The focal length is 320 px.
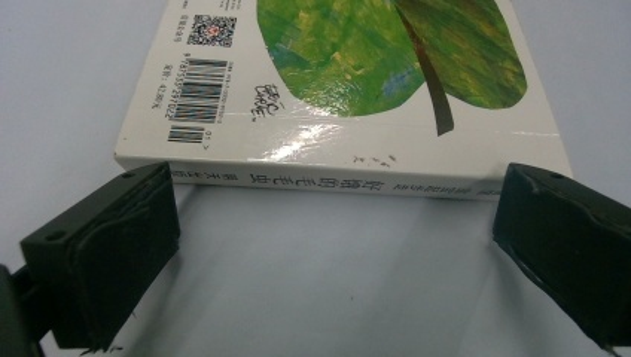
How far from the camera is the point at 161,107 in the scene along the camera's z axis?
0.09 metres

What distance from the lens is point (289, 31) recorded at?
0.10 metres

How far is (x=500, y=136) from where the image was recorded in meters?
0.09

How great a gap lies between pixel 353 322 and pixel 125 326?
0.201ft

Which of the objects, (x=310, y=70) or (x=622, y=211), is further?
(x=310, y=70)

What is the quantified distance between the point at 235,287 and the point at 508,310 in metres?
0.08

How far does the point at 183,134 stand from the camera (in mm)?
83

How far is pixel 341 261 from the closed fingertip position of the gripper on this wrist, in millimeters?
25

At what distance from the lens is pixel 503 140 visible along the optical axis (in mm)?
87

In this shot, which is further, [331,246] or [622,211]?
[331,246]

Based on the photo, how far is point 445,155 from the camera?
0.08m

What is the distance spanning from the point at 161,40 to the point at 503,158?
0.358 feet

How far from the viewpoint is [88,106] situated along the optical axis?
0.11 meters

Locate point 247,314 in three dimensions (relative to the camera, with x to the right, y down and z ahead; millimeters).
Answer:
(-19, 37, 88)

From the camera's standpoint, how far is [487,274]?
96 millimetres

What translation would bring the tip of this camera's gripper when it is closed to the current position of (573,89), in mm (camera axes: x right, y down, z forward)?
(93, -43, 13)

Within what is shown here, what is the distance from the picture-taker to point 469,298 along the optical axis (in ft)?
0.31

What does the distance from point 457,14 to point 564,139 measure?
61 mm

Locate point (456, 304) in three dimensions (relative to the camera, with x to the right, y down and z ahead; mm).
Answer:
(40, 36, 92)

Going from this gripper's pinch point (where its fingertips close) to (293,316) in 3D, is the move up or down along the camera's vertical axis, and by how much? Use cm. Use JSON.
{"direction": "down", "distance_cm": 3.0}

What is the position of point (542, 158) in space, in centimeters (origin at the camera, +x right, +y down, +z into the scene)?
(6.0, -0.5, 8.5)

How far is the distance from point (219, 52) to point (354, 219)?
69 millimetres

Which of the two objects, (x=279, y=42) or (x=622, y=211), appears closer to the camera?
(x=622, y=211)

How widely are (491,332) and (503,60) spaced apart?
80 mm

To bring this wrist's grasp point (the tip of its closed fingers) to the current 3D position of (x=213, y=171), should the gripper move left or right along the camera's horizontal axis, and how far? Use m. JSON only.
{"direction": "left", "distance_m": 0.038}
